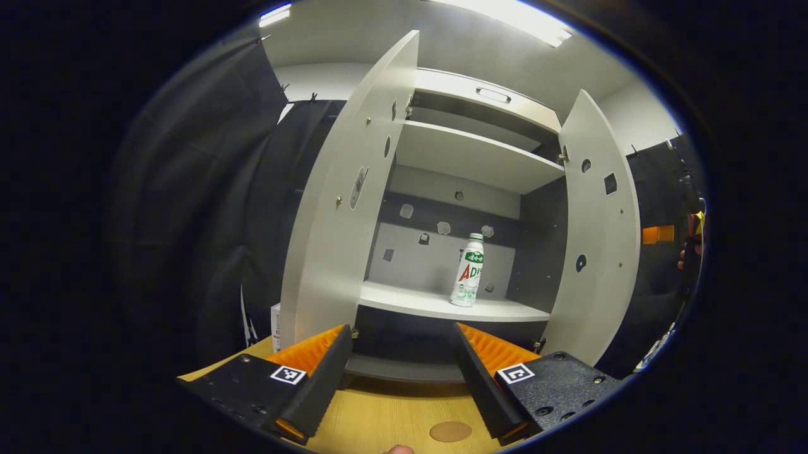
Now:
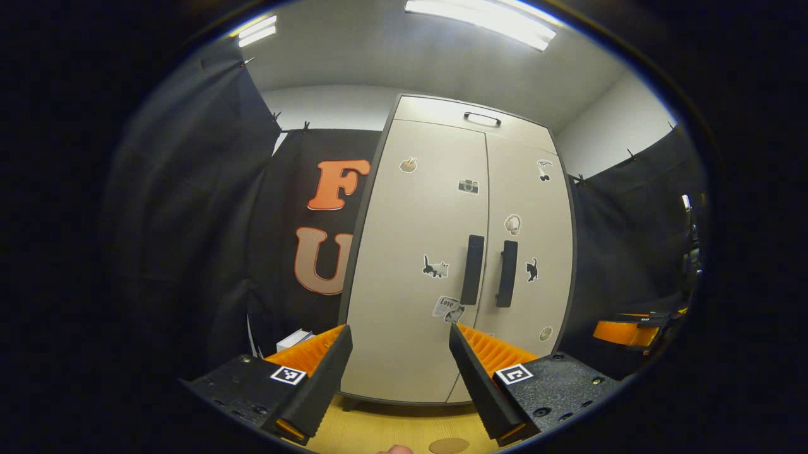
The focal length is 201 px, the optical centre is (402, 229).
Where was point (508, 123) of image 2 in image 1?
[518, 101]
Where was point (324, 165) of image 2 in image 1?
hidden
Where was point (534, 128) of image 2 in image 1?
[544, 110]
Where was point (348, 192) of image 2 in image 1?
hidden
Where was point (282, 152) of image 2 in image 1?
[287, 121]
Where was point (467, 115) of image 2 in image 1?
[479, 89]
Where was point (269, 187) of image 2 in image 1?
[272, 155]
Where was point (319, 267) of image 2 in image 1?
hidden
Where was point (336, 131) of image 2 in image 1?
[344, 104]
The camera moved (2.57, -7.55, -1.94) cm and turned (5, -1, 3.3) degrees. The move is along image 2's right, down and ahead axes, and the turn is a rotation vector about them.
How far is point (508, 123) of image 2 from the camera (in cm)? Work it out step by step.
Match in image 1: (518, 101)
Lens distortion: too large to triangulate
Depth: about 53.8 cm
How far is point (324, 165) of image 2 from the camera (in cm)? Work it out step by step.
Match in image 1: hidden, so can't triangulate
Depth: about 108.1 cm
